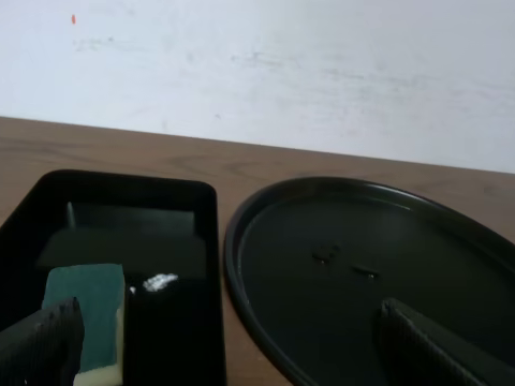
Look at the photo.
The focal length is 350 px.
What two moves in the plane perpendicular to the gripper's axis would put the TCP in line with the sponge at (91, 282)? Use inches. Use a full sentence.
Move the gripper 4.1 inches to the left and 4.2 inches down.

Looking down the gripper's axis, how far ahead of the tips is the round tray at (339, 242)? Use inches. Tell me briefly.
About 10.6 inches, forward only.

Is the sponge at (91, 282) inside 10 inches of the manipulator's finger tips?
yes

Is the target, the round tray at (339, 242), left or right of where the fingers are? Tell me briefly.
My answer: right.

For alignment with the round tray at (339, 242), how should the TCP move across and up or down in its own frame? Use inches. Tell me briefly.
It's 5.1 inches to the right and 6.2 inches down.

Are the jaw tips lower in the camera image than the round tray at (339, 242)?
Yes.

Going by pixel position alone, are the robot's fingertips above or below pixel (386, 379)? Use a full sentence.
The robot's fingertips appear above pixel (386, 379) in the picture.

